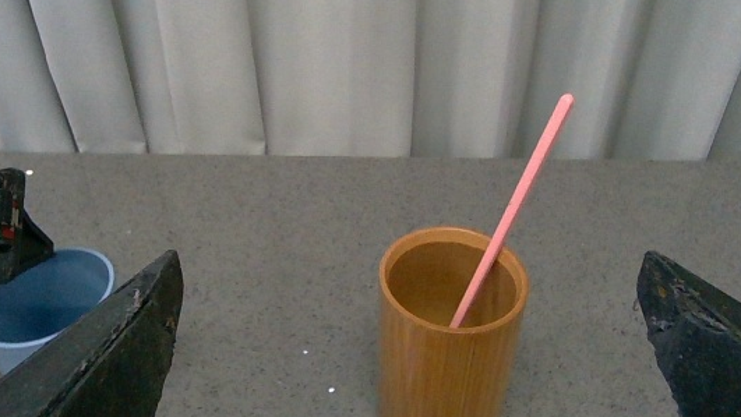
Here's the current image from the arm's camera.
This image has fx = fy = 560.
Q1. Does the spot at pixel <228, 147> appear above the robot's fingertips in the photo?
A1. Yep.

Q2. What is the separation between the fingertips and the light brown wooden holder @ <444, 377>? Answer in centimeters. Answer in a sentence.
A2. Right now, the light brown wooden holder @ <444, 377> is 22.5 centimeters from the gripper tips.

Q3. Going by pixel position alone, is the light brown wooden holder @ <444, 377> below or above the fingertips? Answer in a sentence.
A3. The light brown wooden holder @ <444, 377> appears below the fingertips in the image.

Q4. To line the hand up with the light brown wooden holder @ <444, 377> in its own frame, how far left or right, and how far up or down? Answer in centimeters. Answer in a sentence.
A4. The alignment correction needed for the light brown wooden holder @ <444, 377> in the gripper's frame is 4.0 centimeters right and 18.8 centimeters down.

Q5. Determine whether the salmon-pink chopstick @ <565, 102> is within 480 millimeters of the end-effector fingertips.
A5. yep

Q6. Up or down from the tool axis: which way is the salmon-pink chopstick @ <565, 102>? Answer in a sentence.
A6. To aim directly at the salmon-pink chopstick @ <565, 102>, the end effector must shift, in its own frame, down.

